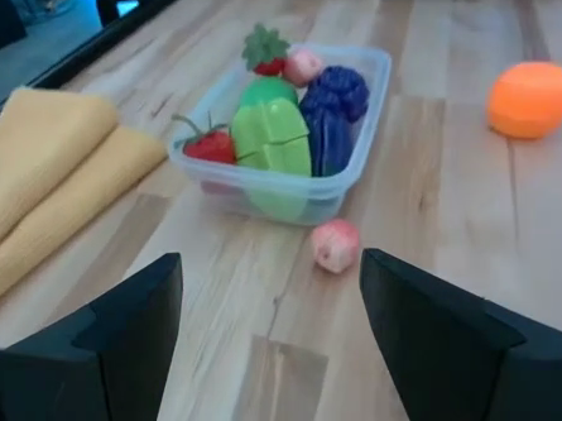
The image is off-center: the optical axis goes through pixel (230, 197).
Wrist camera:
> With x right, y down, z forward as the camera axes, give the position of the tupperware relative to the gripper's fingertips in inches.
(1.0, -0.7, 5.2)
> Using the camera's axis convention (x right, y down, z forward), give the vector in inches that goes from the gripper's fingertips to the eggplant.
(2.3, -2.6, 6.7)
